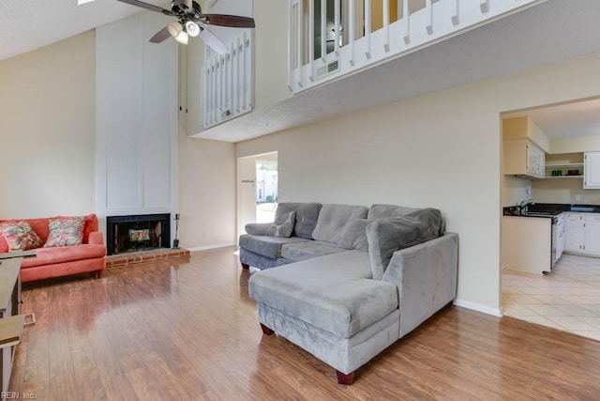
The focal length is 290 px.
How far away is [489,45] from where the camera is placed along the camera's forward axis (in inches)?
87.0

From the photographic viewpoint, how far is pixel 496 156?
2.82m

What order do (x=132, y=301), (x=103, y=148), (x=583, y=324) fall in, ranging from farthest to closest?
(x=103, y=148) > (x=132, y=301) > (x=583, y=324)

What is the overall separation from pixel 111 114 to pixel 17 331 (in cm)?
490

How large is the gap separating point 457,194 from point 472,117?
0.81 meters

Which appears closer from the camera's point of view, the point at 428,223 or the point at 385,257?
the point at 385,257

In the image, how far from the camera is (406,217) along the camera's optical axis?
2816 mm

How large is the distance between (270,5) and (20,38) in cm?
333

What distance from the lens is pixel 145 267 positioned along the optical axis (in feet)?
15.5

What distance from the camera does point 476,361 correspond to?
2053mm

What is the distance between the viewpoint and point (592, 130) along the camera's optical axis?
5.03 meters

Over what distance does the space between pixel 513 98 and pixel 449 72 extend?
656 mm

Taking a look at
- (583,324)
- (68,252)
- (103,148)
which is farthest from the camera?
(103,148)

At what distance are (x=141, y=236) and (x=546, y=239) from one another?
6.72 metres

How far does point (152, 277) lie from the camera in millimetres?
4137

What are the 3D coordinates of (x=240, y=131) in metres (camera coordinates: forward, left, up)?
(5.31, 1.10, 1.28)

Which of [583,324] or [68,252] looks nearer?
[583,324]

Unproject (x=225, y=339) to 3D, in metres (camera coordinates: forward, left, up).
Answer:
(2.37, 0.62, -1.15)

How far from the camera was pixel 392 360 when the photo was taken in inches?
81.8

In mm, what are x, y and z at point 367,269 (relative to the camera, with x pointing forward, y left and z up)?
(2529, -590, -603)

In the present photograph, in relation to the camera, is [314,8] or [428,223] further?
[314,8]

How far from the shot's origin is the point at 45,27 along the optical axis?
12.7 feet

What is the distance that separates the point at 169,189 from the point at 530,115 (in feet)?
20.2
